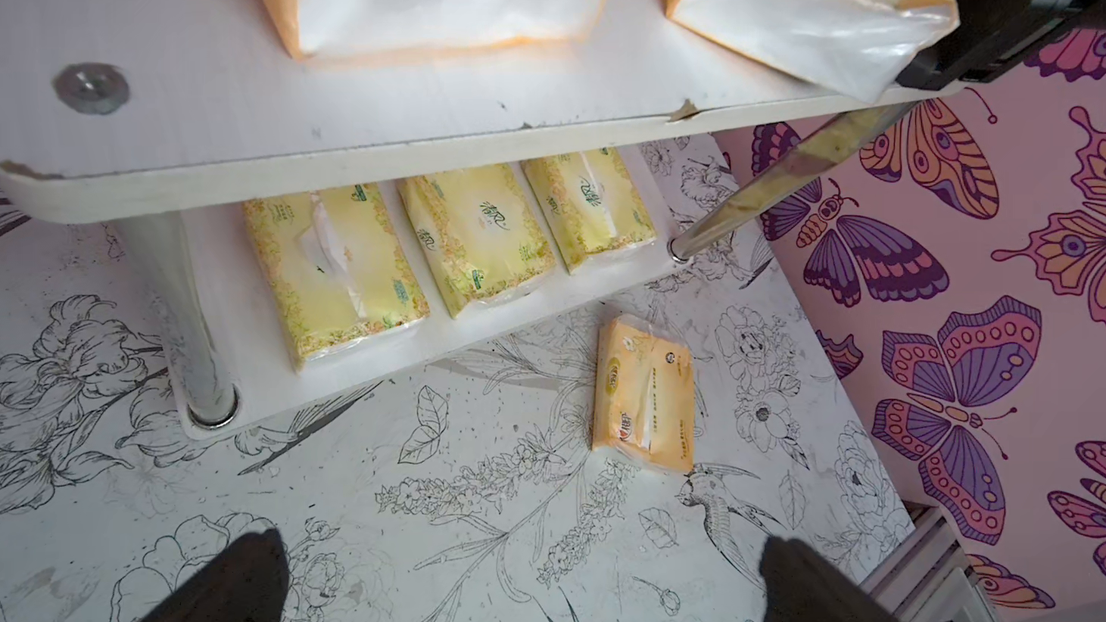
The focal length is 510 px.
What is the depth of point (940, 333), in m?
0.63
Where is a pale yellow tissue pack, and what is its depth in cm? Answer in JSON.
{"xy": [324, 239], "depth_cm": 35.5}
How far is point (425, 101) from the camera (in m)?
0.14
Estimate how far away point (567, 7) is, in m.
0.15
